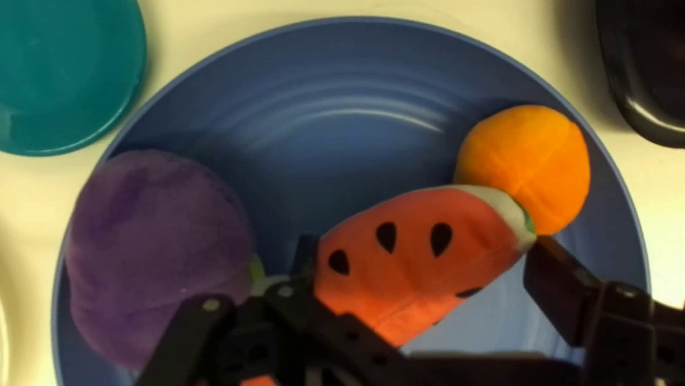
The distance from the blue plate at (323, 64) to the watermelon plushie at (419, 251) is ten centimetres.
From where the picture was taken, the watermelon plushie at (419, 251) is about fifteen centimetres away.
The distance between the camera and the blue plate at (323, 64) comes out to twenty centimetres.
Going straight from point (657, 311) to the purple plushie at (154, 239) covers fifteen centimetres.
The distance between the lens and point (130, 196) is fifteen centimetres.
